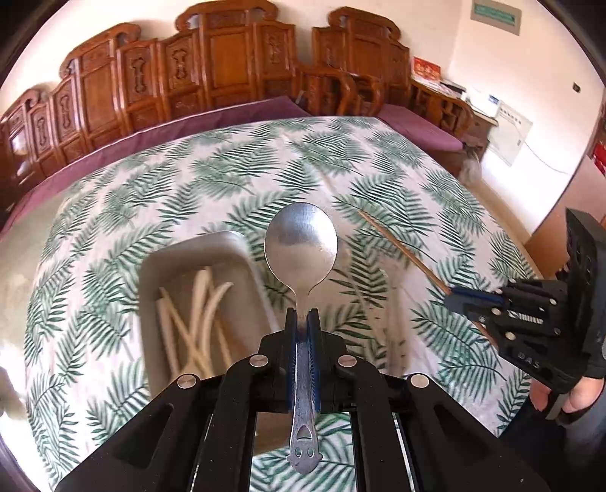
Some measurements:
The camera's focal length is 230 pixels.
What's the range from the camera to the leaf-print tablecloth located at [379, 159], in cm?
Around 46.3 centimeters.

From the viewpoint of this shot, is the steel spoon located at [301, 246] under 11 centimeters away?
No.

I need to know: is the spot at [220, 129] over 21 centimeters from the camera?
Yes.

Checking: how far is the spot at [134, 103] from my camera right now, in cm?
Around 73.1 centimeters.

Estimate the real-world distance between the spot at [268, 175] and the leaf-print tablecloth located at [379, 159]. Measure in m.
Around 0.253 meters.

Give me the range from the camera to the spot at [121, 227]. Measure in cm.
Around 29.9 centimeters.

